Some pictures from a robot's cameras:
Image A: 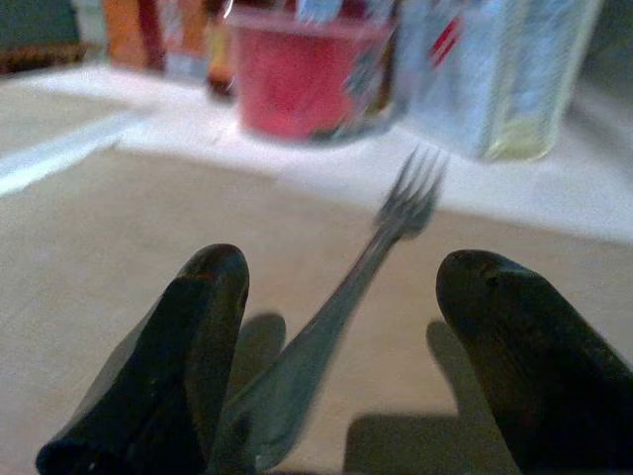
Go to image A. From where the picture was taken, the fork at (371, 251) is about seven inches away.
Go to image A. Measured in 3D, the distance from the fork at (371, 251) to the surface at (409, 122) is nine inches.
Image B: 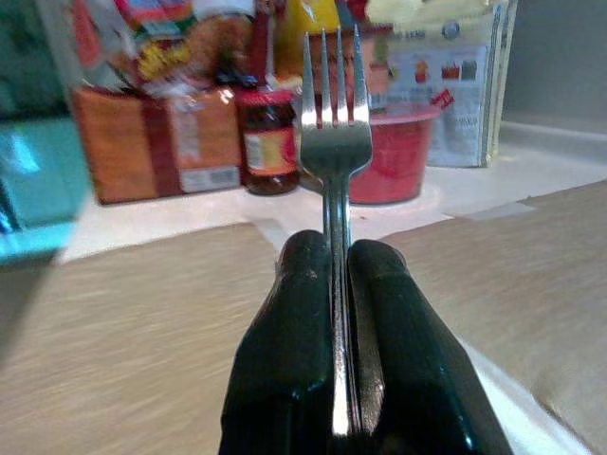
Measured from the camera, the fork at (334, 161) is five inches away.
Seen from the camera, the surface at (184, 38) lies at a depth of fifteen inches.
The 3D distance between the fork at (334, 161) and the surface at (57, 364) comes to seven inches.
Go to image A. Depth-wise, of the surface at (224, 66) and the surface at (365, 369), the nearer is the surface at (365, 369).
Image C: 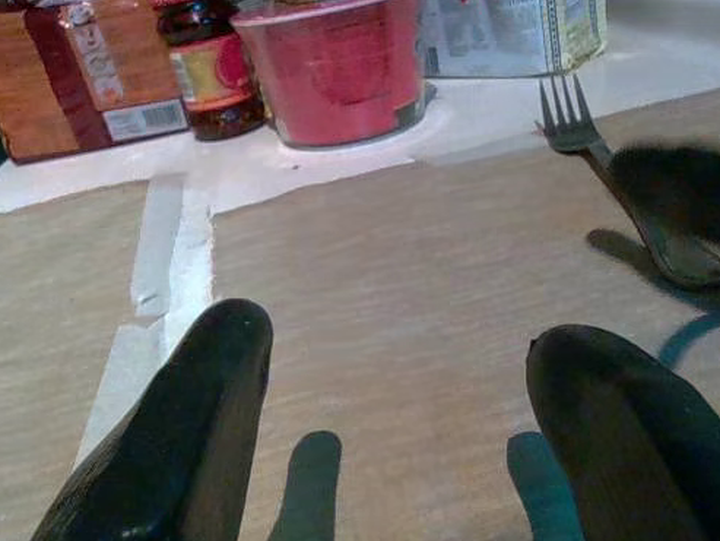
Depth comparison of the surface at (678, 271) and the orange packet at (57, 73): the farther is the orange packet at (57, 73).
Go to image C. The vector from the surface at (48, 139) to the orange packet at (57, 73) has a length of two inches.
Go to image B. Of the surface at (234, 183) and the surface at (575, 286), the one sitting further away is the surface at (234, 183).
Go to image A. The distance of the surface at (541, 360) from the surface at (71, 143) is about twelve inches.
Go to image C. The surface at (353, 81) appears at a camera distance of fourteen inches.
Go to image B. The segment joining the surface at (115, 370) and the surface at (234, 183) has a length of eleven inches.
